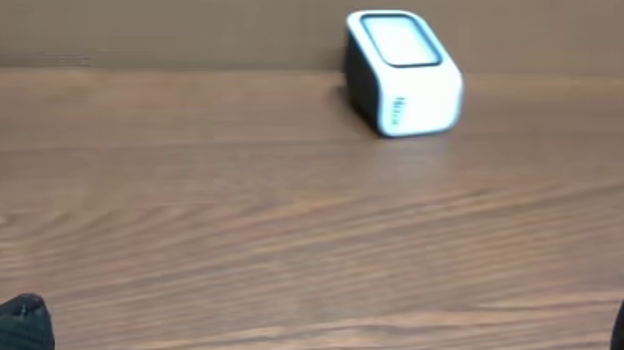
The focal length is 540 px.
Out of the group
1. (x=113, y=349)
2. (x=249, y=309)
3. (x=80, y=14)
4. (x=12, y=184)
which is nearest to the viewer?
(x=113, y=349)

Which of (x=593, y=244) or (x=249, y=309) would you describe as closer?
(x=249, y=309)

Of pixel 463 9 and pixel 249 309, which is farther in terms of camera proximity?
pixel 463 9

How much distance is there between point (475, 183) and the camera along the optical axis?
0.471 metres

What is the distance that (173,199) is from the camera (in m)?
0.407

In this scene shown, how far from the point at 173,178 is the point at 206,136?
0.233ft

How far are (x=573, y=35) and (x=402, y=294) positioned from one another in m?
0.531

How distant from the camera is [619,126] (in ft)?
1.969

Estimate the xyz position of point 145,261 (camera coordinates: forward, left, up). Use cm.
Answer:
(35.2, 10.7, -5.5)

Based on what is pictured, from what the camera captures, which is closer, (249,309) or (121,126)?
(249,309)

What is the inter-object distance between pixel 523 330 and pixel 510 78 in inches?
17.19

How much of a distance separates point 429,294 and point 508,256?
0.263 feet

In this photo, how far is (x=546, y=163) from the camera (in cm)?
51.3

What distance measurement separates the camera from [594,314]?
353mm

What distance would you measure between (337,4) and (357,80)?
0.408 feet

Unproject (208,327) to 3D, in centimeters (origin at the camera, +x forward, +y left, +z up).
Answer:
(31.5, 5.9, -8.6)

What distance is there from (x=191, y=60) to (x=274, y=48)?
0.097 metres

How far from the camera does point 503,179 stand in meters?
0.478

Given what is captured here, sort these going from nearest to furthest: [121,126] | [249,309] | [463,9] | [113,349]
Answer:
[113,349], [249,309], [121,126], [463,9]

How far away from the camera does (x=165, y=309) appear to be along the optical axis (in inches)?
12.69

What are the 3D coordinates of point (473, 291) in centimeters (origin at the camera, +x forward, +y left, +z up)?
(36.1, -10.7, -7.6)

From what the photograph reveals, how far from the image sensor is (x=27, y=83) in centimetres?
53.7

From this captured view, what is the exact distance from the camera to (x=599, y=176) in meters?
0.502
